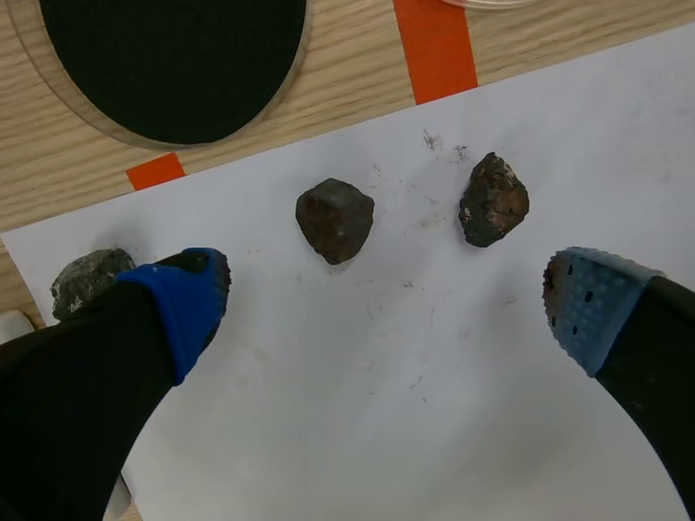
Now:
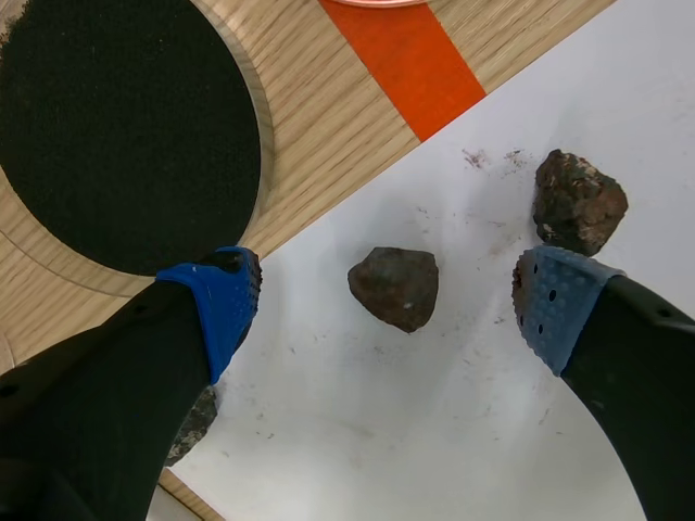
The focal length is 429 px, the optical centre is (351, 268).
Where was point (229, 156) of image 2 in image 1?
[260, 57]
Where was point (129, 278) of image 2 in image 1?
[118, 127]
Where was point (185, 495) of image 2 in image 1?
hidden
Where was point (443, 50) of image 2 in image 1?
[462, 50]
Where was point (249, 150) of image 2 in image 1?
[279, 58]
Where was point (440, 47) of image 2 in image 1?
[461, 46]
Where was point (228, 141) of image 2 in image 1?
[265, 43]
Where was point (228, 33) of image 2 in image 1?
out of view
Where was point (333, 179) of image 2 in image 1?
[337, 115]
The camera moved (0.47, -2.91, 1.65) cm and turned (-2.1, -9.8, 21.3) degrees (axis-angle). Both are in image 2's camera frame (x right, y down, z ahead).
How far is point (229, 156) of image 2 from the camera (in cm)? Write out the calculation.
Match in image 1: (260, 57)
Lens distortion: small
Without the rotation = (260, 57) rotated by (2.1, 9.8, -21.3) degrees = (261, 79)
Shift in y = 79 - 156 = -77 px
Pixels from centre = 79 - 268 = -189 px
Depth = (focal length · move down - pixels from centre · move ahead) / shift = (429 · (-2.91) - (-189) · 1.65) / (-77) = (-1248.39 - (-311.85)) / (-77) = -936.54 / (-77) = 12.2 cm
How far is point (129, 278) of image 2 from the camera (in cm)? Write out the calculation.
Match in image 1: (118, 127)
Lens distortion: small
Without the rotation = (118, 127) rotated by (2.1, 9.8, -21.3) degrees = (168, 197)
Shift in y = 197 - 278 = -81 px
Pixels from centre = 197 - 268 = -71 px
Depth = (focal length · move down - pixels from centre · move ahead) / shift = (429 · (-2.91) - (-71) · 1.65) / (-81) = (-1248.39 - (-117.15)) / (-81) = -1131.24 / (-81) = 14.0 cm
